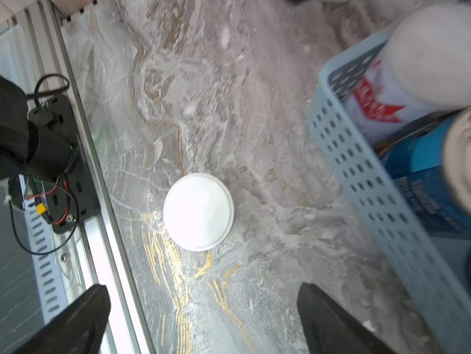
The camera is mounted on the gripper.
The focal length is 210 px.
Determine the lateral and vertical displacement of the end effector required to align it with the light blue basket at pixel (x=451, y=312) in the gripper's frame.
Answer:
To line the gripper up with the light blue basket at pixel (x=451, y=312), it should move 18.2 centimeters right and 6.6 centimeters down.
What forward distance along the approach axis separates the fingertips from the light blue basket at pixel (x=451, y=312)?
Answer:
Projected onto the approach axis, the distance from the fingertips to the light blue basket at pixel (x=451, y=312) comes to 3.5 centimeters.
